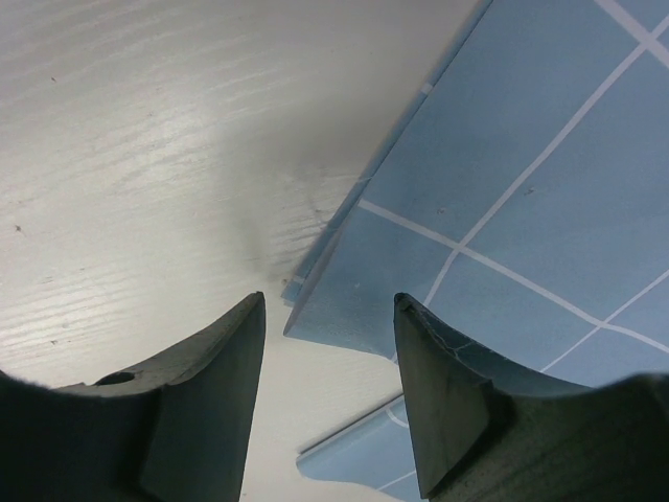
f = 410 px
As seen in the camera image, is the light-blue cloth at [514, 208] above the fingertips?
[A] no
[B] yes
[B]

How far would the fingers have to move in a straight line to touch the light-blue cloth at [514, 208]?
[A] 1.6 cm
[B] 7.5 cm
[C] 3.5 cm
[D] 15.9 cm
[B]

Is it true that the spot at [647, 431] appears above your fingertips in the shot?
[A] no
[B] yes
[A]

